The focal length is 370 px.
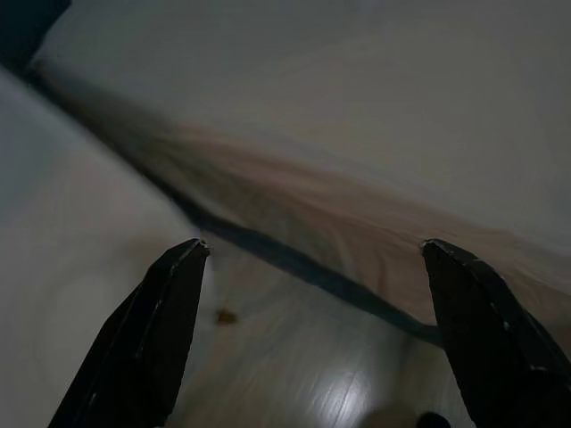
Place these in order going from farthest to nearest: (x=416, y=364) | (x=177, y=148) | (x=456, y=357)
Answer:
(x=416, y=364)
(x=177, y=148)
(x=456, y=357)

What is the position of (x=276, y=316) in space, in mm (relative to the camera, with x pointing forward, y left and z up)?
(805, 30, -229)

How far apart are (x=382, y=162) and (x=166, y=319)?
34.9cm

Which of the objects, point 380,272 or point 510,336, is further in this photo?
point 380,272

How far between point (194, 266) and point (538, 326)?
0.08 meters

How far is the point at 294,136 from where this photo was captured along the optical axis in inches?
16.48

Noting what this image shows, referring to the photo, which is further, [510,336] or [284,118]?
[284,118]

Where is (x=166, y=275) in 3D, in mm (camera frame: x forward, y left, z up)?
(82, 28, -14)

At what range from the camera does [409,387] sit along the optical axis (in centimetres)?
75.6

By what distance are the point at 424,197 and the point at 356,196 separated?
0.07 m

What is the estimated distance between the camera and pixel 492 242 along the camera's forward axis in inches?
14.06

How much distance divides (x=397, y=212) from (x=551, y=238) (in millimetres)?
143

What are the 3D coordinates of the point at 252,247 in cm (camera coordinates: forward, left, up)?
(83.8, 8.7, -7.9)

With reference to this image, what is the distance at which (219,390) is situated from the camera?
764 mm

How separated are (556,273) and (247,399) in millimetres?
628

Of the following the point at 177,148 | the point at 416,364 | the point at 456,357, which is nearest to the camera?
the point at 456,357

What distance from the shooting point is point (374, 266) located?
48.7 centimetres

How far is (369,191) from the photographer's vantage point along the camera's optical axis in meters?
0.39

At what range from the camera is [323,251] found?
0.52 metres

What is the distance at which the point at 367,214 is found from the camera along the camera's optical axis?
40.3 cm

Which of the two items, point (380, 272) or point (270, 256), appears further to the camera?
point (270, 256)

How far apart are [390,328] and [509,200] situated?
51.3 cm

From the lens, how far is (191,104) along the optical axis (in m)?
0.45
